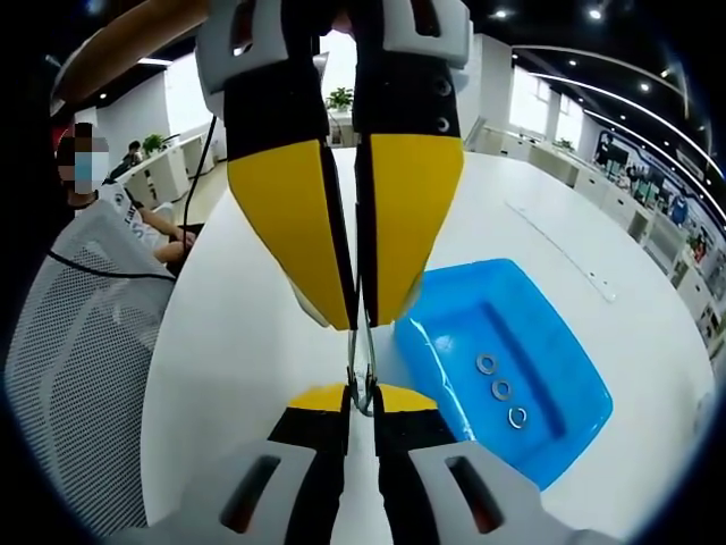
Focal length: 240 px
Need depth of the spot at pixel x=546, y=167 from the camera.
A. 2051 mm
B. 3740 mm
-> A.
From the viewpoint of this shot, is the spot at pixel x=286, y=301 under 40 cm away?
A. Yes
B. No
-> A.
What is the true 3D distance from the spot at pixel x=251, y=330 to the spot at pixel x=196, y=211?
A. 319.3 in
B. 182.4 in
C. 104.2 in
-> C.
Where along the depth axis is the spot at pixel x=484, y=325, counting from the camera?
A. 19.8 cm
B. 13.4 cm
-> A.
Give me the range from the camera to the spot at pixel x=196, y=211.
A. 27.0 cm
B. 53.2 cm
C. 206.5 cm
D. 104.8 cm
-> C.
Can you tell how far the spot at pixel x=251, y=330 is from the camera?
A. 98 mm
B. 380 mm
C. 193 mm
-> C.
